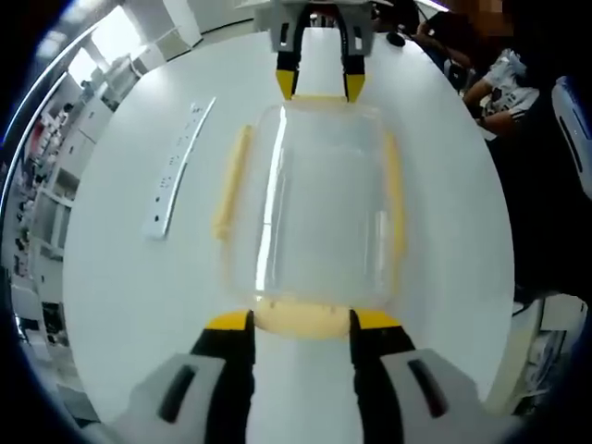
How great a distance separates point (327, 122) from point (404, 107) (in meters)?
0.157

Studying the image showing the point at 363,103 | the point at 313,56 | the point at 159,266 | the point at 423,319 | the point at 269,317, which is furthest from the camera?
the point at 313,56

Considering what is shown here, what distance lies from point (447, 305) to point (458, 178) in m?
0.189

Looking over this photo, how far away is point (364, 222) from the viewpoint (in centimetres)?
21.9

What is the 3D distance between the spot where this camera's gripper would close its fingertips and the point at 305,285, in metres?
0.083

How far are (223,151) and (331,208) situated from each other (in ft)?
0.606

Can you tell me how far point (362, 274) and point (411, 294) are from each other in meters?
0.068

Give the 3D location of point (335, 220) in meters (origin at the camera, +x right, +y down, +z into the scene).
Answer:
(0.041, 0.000, 0.223)

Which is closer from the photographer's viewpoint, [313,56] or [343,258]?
[343,258]

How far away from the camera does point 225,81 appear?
0.337m

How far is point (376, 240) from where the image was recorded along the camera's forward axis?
0.211 meters

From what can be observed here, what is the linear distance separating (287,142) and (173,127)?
264 mm

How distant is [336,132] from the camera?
26.0 cm

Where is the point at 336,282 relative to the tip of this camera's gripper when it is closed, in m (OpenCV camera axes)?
(0.043, 0.017, 0.078)

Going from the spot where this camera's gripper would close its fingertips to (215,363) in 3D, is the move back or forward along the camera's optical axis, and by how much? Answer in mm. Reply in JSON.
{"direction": "back", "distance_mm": 67}

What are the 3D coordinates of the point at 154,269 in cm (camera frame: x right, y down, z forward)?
(-21.5, 7.2, 22.5)

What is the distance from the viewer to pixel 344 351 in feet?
0.583

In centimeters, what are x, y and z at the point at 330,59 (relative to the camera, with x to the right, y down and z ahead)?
(7.3, -37.4, 33.2)

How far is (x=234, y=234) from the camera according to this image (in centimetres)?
22.9

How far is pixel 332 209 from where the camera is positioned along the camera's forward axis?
0.743 ft

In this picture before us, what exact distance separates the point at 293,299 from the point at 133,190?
1.172 feet

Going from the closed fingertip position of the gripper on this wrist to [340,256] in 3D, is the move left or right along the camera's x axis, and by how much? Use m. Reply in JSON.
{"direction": "right", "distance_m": 0.048}

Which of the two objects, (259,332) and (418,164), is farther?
(418,164)

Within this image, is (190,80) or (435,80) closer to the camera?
(435,80)

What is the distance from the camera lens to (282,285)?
20.7 cm

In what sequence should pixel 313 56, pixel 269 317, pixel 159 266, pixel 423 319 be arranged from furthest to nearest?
pixel 313 56 → pixel 159 266 → pixel 423 319 → pixel 269 317

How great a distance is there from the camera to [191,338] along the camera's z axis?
0.193m
